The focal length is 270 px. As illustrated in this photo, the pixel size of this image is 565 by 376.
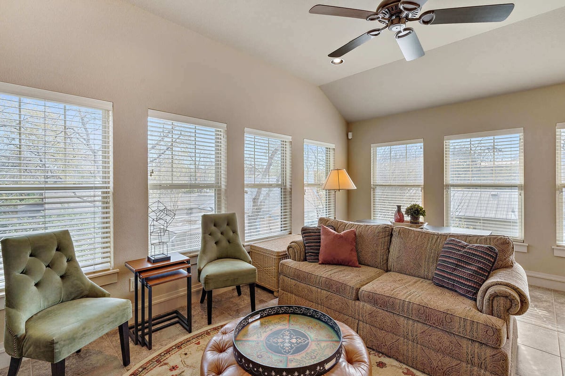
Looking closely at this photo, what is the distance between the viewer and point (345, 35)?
308 centimetres

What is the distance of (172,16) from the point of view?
281 cm

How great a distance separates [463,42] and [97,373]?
484cm

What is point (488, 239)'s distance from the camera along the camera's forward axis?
233 centimetres

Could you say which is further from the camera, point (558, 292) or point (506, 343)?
point (558, 292)

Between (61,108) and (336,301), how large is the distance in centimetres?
293

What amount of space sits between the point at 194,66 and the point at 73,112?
52.5 inches

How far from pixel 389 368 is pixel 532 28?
3.64 m

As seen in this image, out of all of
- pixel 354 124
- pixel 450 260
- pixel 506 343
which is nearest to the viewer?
pixel 506 343

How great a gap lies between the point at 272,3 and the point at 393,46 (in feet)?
5.42

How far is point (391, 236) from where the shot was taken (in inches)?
112

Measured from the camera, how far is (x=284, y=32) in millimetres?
3051

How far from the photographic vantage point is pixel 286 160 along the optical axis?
14.2 ft

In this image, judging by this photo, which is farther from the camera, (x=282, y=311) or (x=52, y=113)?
(x=52, y=113)

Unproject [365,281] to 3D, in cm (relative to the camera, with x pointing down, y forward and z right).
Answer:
(85, 244, 75)

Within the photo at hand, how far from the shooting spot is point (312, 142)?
471cm

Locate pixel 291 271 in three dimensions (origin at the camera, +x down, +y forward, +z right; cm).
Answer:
(88, 285, 10)

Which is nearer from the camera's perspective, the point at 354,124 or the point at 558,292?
the point at 558,292

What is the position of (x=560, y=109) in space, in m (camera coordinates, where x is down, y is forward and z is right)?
(-1.00, 3.43, 3.55)

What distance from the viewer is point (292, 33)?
3066mm

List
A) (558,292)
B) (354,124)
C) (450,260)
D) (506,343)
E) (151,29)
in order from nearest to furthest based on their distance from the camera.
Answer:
(506,343) → (450,260) → (151,29) → (558,292) → (354,124)

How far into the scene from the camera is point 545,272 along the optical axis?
3.55m

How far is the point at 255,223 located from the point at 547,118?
162 inches
